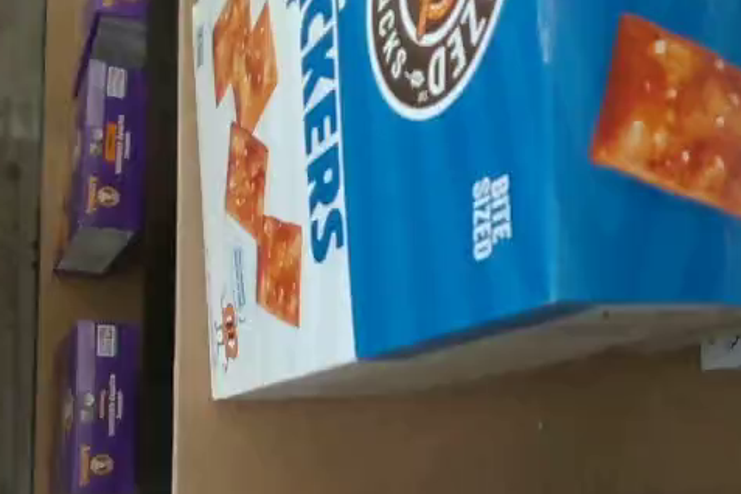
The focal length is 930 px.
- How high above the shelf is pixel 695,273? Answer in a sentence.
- Pixel 695,273 is 217 millimetres above the shelf.
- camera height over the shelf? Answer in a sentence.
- The camera is 323 millimetres above the shelf.
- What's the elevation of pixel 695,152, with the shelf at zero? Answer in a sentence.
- Relative to the shelf, the height of pixel 695,152 is 218 millimetres.
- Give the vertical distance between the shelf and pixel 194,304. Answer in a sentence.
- Measured up from the shelf, pixel 194,304 is at 0 millimetres.
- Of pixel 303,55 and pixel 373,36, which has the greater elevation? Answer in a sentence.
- The one that's higher is pixel 373,36.
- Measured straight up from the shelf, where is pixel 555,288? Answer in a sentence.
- Relative to the shelf, the height of pixel 555,288 is 211 millimetres.
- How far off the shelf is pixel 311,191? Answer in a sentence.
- Relative to the shelf, the height of pixel 311,191 is 114 millimetres.
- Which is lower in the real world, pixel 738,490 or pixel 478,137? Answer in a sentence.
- The one that's lower is pixel 738,490.
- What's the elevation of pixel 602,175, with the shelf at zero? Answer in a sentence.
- Relative to the shelf, the height of pixel 602,175 is 214 millimetres.
